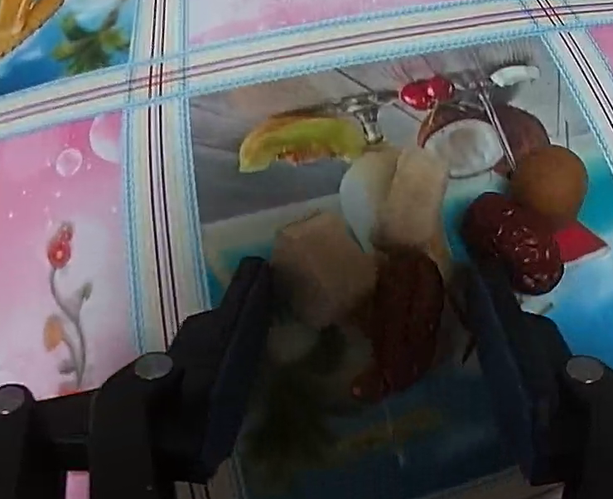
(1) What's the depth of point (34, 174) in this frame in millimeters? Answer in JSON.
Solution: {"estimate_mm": 148}
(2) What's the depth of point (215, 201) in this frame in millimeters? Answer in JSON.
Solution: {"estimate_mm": 140}
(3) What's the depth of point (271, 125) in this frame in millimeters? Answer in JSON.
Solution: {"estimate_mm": 147}
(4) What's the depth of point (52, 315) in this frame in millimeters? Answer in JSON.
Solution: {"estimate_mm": 131}
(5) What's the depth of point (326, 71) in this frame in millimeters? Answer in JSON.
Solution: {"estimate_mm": 153}
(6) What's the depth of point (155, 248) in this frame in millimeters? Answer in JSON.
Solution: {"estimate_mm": 136}
